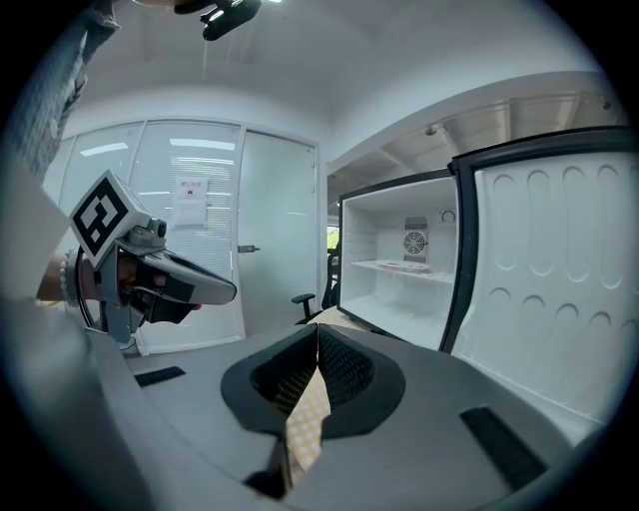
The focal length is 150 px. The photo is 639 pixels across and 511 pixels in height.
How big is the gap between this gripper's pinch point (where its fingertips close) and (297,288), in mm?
1765

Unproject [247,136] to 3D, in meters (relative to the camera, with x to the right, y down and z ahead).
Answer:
(-0.801, -1.301, 1.334)

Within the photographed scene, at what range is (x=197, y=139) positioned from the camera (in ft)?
3.452

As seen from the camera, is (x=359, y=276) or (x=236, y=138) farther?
(x=236, y=138)

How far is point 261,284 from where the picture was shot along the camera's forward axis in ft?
5.147

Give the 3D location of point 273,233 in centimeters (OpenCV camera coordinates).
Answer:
(-50.6, -22.1, 160.8)

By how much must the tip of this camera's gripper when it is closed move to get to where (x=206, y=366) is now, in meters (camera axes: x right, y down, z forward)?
(-0.040, -0.006, -0.062)

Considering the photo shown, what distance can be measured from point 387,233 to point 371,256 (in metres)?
0.126

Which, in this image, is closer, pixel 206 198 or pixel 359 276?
pixel 359 276

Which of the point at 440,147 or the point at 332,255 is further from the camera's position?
the point at 440,147

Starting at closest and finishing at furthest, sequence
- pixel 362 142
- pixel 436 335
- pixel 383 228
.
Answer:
pixel 436 335, pixel 383 228, pixel 362 142

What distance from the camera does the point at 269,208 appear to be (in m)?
1.563

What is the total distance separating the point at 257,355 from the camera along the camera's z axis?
0.059 metres

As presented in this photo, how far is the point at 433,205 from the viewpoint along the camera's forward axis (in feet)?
1.449

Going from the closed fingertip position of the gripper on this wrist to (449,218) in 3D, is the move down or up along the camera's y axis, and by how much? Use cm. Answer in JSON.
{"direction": "up", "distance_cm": 17.0}

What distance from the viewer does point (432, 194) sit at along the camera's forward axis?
346mm

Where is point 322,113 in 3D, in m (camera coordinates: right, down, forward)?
(0.056, -2.062, 1.748)

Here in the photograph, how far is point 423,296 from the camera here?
0.486 meters

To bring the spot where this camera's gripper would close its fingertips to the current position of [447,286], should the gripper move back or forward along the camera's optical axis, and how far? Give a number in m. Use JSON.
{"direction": "forward", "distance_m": 0.308}

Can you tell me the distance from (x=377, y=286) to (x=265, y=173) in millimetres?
1595

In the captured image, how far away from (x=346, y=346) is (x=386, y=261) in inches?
23.07

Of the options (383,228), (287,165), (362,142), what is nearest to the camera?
(383,228)

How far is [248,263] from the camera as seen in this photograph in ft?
4.871

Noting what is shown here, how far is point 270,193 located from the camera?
1.555 metres

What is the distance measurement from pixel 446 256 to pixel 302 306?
1.725m

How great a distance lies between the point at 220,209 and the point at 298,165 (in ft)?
3.427

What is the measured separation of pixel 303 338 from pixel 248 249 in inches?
61.65
